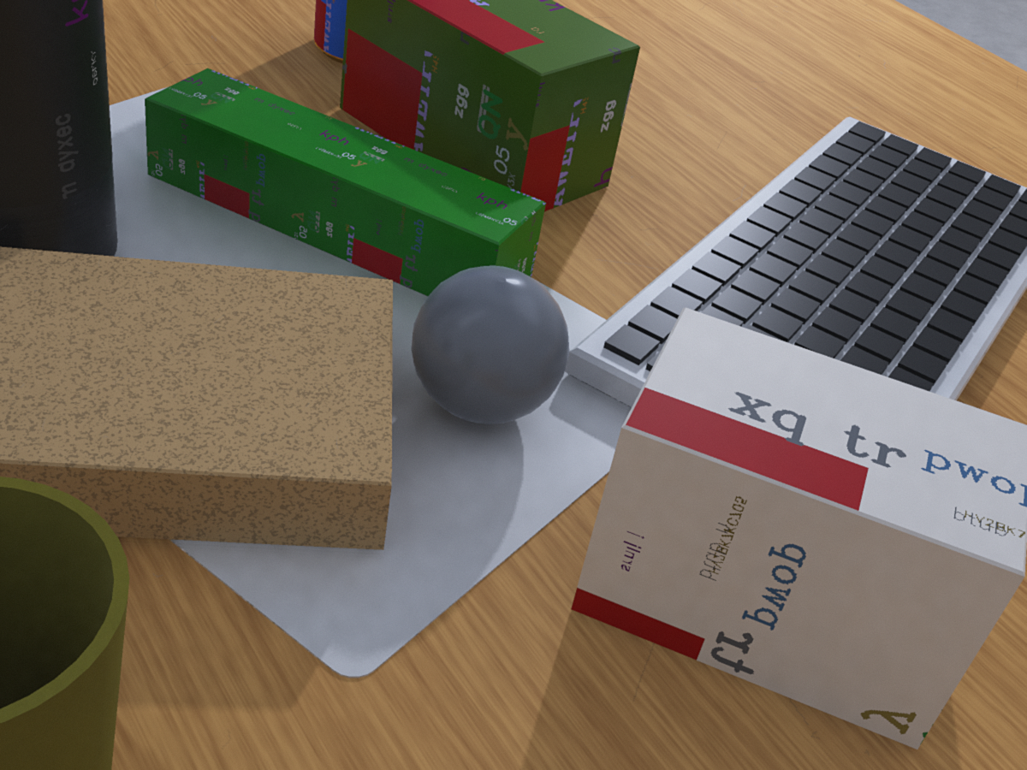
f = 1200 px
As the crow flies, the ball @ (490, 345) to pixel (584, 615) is 9.5 cm.
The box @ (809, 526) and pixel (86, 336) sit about 24.0 cm from each other.
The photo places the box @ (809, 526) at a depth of 32.6 cm.
